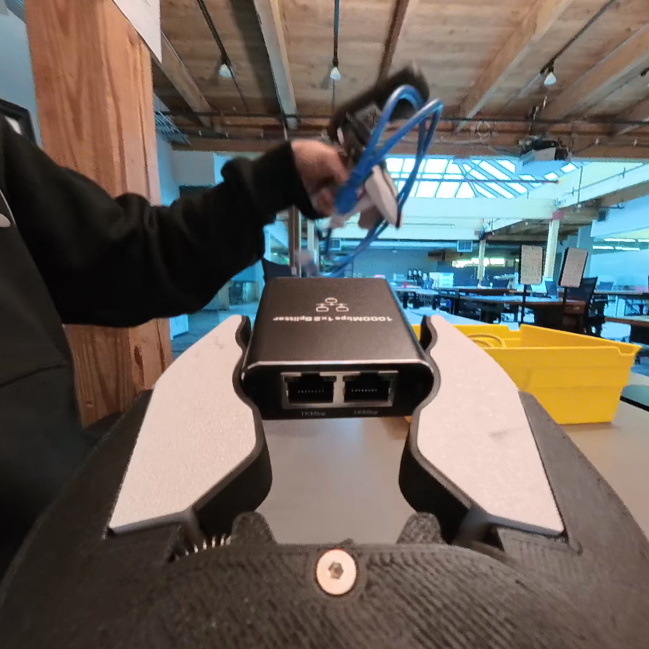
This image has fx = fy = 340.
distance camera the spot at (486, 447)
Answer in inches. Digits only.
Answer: 2.8
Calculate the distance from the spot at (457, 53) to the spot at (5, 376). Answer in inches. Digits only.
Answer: 201.5
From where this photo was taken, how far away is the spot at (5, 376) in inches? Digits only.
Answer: 9.2
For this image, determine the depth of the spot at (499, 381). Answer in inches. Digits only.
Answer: 3.5
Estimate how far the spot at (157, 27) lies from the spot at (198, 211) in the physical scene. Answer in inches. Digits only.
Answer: 33.3
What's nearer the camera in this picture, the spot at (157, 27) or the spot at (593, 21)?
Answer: spot at (157, 27)
